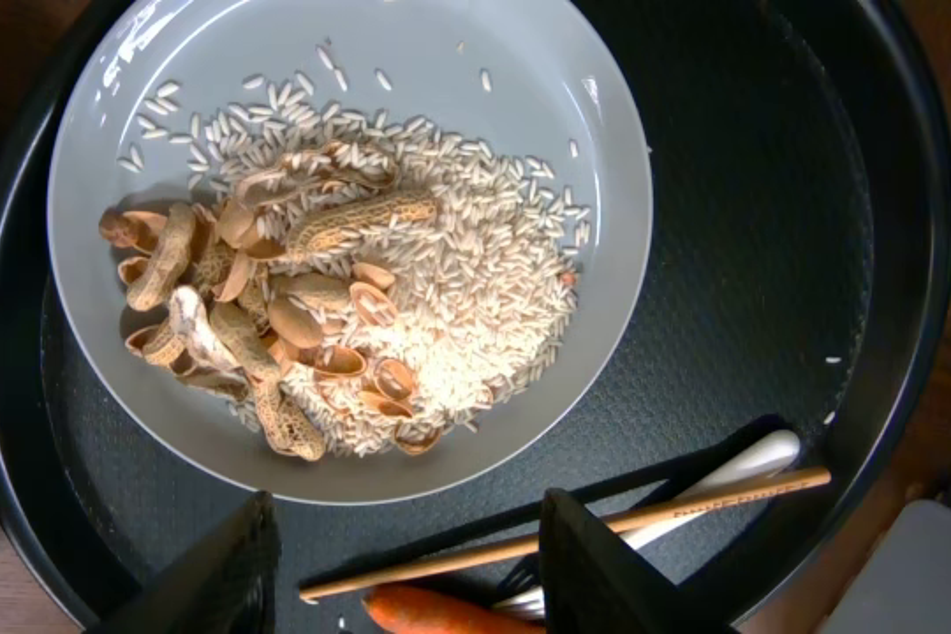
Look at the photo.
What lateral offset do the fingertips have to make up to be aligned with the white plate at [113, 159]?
Left by 89mm

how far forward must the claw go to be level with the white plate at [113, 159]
~101mm

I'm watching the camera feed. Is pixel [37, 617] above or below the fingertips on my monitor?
Below

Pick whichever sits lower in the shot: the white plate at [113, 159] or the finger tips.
The finger tips

